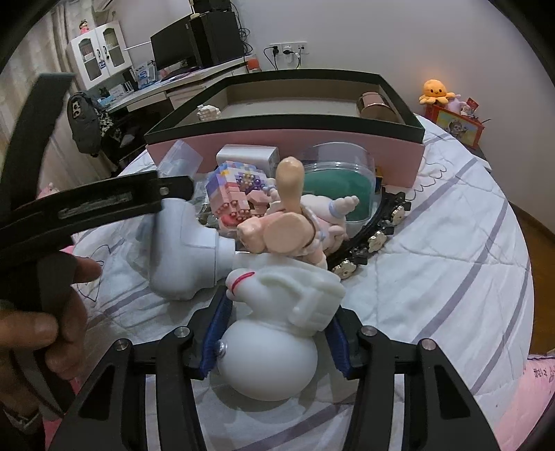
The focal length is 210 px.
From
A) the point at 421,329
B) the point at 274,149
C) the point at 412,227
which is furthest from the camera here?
the point at 274,149

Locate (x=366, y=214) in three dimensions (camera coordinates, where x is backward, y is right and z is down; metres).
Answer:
(-0.138, 0.064, -0.016)

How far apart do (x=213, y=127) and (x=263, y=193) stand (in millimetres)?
87

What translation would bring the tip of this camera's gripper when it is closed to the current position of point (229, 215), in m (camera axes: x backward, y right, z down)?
(-0.001, -0.028, -0.051)

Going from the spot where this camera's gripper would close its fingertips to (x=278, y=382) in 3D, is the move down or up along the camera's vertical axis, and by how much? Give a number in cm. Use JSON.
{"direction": "down", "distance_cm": 1.9}

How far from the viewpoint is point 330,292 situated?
0.254 feet

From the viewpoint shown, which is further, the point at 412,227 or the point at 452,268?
the point at 412,227

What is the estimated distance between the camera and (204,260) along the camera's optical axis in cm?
11.4

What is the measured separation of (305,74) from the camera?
0.923 ft

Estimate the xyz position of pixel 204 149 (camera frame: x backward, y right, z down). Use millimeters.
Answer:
(-189, -67, -86)

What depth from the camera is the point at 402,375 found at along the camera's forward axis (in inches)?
3.19

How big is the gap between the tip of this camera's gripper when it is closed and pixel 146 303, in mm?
93

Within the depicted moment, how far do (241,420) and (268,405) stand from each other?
0.057 ft

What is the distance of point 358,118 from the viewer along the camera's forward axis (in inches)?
5.19

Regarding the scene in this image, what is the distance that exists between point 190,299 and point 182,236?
0.045m

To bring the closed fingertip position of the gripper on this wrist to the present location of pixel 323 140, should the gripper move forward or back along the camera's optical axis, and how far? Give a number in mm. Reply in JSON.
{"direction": "forward", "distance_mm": 24}

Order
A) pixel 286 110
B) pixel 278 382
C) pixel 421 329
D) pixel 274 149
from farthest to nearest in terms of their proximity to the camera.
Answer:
pixel 286 110, pixel 274 149, pixel 421 329, pixel 278 382

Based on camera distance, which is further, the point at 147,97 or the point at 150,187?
the point at 147,97

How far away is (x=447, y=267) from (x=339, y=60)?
132.2cm

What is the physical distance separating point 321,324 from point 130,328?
13.2cm

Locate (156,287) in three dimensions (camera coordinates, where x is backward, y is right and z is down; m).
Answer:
(-0.110, -0.068, 0.029)

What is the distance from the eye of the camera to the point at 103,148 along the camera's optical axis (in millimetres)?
1201

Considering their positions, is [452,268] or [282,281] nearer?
[282,281]

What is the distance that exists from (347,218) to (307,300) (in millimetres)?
86

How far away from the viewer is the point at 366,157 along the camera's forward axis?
0.123m

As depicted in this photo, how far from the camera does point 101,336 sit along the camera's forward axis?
11.5 centimetres

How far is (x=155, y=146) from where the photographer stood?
199 millimetres
